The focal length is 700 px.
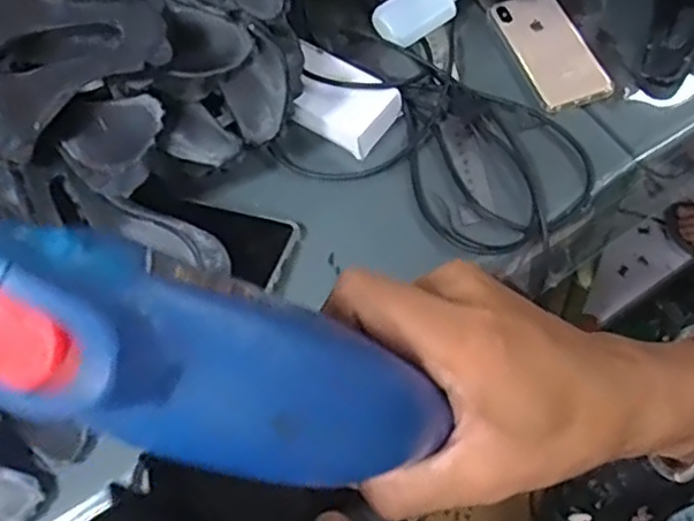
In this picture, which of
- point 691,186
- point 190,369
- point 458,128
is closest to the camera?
point 190,369

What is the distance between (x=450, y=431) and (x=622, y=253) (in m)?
1.143

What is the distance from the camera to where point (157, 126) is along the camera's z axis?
54.2 cm

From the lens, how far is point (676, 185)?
1.261m

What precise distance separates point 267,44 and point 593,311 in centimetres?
86.3

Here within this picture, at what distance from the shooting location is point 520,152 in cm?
58.4

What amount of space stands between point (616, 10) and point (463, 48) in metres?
0.162

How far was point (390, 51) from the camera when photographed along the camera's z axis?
26.36 inches

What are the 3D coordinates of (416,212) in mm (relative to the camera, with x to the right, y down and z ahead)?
(59, -41, 585)

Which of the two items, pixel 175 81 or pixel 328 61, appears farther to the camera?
pixel 328 61

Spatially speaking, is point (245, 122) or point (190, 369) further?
point (245, 122)

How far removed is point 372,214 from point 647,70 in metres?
0.289

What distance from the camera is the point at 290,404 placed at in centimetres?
17.8

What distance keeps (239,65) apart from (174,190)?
4.70 inches

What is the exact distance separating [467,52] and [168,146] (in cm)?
29.0

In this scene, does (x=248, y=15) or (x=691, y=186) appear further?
(x=691, y=186)

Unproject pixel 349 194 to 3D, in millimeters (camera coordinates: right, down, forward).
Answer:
(3, -58, 609)

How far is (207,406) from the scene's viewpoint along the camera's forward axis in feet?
0.547

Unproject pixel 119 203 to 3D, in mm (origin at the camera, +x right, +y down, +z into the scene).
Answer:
(-174, -46, 572)

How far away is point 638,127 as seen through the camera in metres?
0.600

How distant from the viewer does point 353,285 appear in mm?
208

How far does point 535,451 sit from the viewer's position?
0.210 m

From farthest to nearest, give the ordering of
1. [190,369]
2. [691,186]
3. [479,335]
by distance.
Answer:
[691,186]
[479,335]
[190,369]
